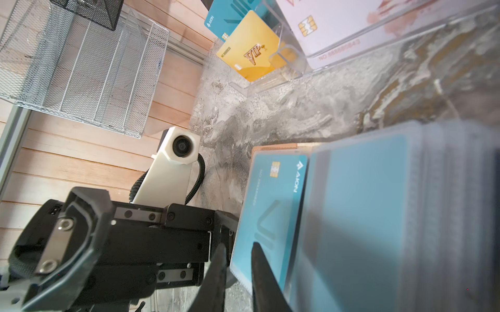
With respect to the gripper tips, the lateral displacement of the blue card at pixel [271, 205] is 1 inch right.
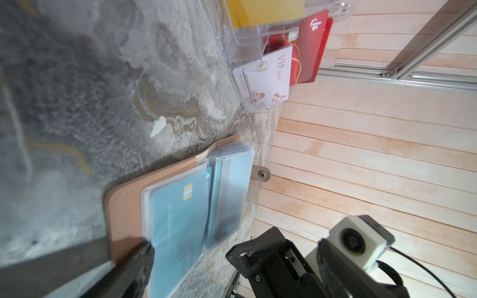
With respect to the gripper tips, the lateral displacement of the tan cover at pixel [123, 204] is 2 inches left.
